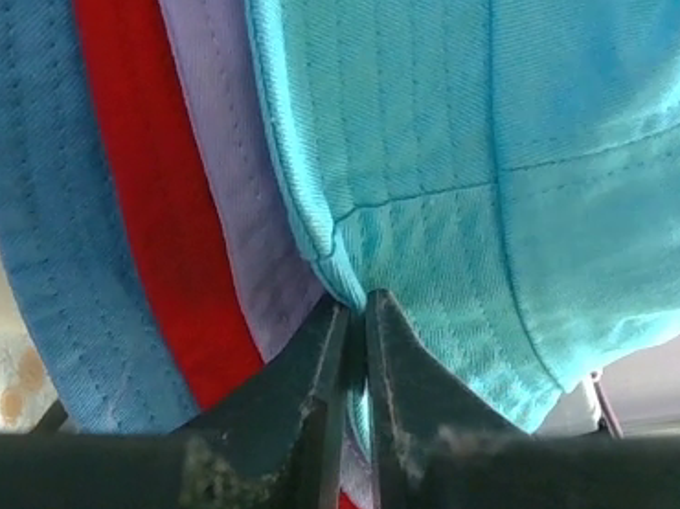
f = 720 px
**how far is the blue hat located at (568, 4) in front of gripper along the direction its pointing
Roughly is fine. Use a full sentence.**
Along the gripper's pointing direction, the blue hat located at (568, 4) lies ahead of the fingertips by 3 cm.

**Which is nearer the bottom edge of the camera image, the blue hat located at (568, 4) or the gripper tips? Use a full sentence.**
The gripper tips are closer to the bottom edge than the blue hat located at (568, 4).

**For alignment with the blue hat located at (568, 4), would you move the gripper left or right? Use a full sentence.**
Relative to the gripper, the blue hat located at (568, 4) is on the right.

